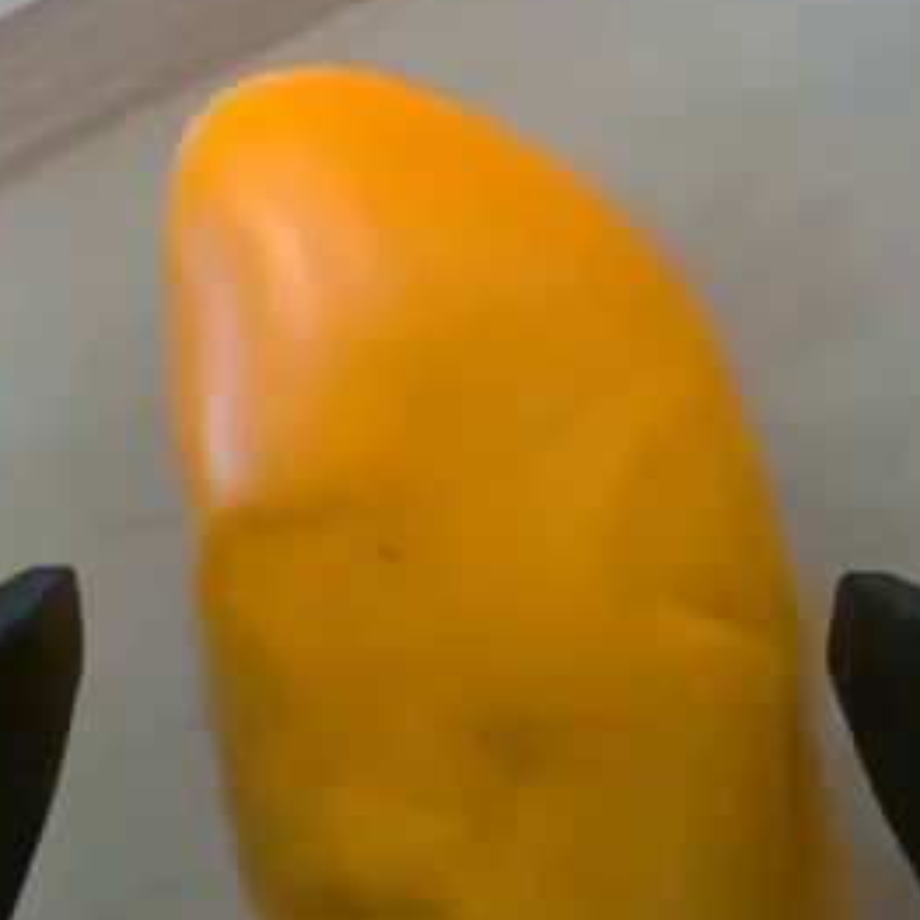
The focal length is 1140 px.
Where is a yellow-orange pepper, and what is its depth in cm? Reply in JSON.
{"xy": [533, 834], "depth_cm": 10.4}
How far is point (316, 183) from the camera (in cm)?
11.2
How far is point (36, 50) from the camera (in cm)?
16.0
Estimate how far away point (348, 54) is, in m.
0.153
